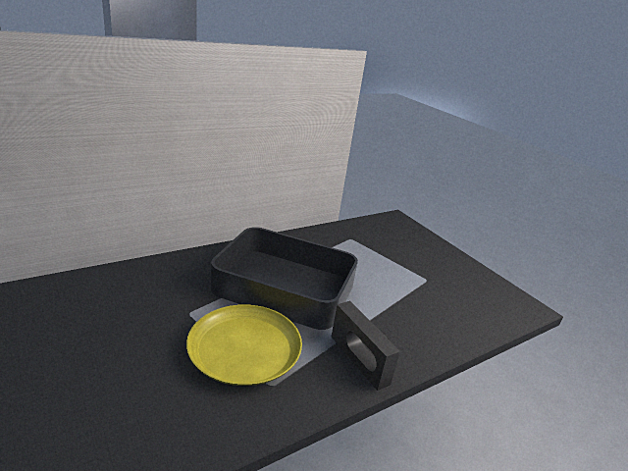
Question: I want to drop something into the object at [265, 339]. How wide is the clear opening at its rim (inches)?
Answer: 7 inches

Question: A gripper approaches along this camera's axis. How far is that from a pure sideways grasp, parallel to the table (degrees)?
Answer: 29 deg

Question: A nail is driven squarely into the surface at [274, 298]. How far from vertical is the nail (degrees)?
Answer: 90 deg

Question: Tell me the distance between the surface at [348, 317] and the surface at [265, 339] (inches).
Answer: 6 inches

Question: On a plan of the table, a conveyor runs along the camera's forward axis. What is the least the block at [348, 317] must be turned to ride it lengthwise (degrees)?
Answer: 35 deg

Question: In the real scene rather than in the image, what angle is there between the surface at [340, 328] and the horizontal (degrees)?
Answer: 90 deg

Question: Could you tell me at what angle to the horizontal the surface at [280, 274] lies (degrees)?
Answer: 0 deg

